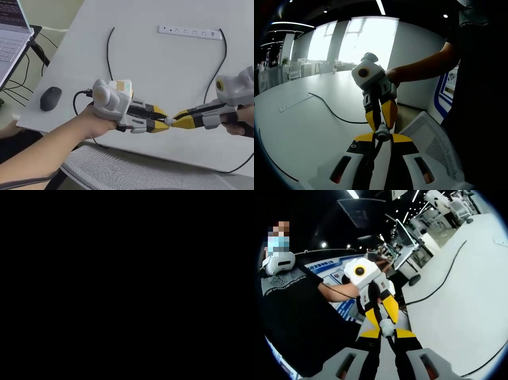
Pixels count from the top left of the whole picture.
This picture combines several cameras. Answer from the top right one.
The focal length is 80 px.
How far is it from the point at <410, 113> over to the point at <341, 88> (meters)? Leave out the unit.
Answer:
2.104
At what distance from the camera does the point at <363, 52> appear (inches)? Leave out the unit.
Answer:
95.7
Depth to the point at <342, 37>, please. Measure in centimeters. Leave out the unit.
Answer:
232.7
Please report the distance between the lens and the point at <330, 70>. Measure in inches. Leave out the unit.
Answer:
52.3
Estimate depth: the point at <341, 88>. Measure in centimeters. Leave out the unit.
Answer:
72.2
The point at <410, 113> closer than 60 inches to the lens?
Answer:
No
